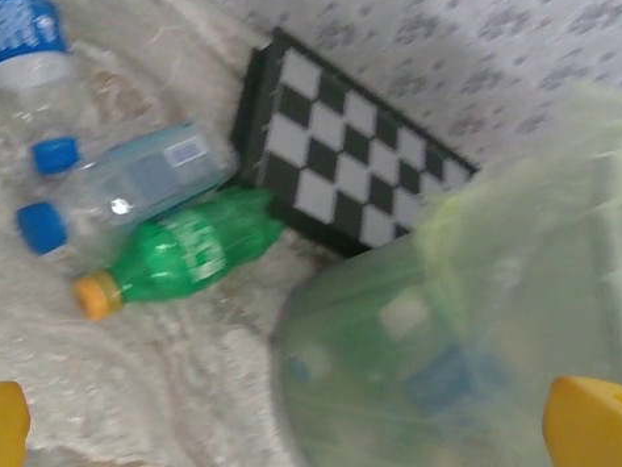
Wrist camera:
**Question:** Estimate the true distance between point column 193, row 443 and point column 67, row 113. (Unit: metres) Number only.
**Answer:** 0.255

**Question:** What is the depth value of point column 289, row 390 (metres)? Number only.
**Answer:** 0.409

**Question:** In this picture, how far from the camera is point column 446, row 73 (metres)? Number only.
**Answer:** 0.605

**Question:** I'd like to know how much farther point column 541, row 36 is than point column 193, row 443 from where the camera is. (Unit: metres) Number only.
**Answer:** 0.169

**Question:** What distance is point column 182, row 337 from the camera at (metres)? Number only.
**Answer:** 0.392

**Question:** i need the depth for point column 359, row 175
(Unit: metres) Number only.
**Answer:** 0.514

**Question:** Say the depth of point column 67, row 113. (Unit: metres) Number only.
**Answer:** 0.352

